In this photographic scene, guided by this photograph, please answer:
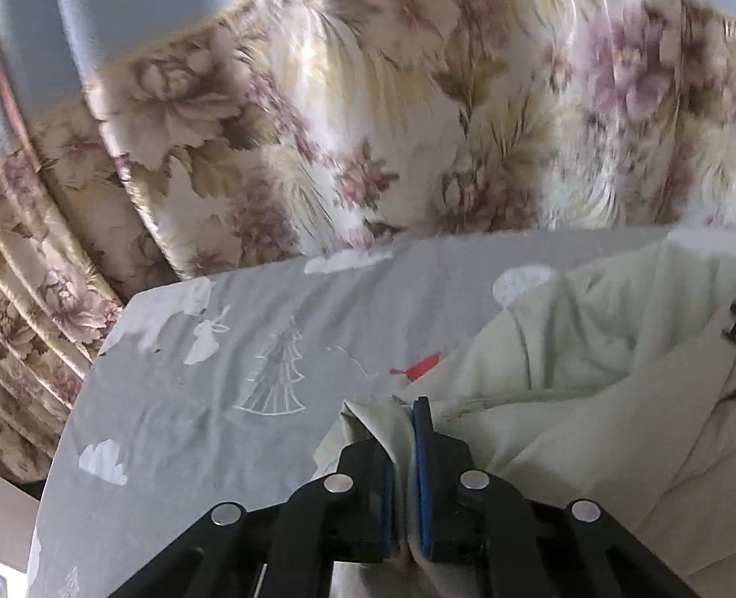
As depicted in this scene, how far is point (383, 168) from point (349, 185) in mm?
31

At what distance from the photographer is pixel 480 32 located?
0.25m

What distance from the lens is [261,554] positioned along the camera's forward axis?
62mm

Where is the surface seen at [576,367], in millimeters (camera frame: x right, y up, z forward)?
(110, -36, 166)

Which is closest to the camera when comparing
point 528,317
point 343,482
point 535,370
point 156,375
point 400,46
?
point 343,482

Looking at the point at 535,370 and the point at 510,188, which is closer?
the point at 535,370

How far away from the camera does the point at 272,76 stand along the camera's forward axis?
262mm

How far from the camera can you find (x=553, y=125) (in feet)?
1.01

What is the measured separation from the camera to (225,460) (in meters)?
0.20

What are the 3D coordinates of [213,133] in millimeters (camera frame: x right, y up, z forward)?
(-162, 173, 322)

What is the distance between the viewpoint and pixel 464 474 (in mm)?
76

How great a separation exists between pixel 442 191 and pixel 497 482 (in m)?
0.28

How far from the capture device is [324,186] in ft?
0.99

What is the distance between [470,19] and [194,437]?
1.284ft

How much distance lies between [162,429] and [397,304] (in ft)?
0.66

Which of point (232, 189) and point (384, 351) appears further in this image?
point (232, 189)

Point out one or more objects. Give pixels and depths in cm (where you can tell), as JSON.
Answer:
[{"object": "grey printed bed sheet", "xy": [210, 394], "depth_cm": 23.8}, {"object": "cream garment", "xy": [602, 394]}]

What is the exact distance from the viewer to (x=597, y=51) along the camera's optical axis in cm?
21.8
